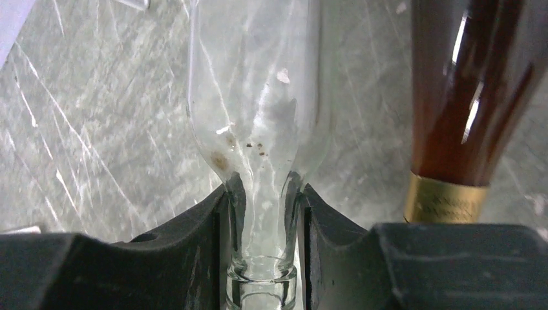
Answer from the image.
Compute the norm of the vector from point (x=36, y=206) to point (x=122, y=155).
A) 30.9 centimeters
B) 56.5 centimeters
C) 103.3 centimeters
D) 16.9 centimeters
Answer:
D)
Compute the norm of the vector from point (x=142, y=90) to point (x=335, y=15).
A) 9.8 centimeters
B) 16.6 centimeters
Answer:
B)
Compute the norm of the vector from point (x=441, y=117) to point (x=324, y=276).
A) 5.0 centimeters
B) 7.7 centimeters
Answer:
B)
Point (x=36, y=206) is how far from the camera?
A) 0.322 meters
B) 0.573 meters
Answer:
A)
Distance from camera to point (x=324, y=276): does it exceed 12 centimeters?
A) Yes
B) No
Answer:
B)
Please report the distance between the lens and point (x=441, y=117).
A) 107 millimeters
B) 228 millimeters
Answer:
A)
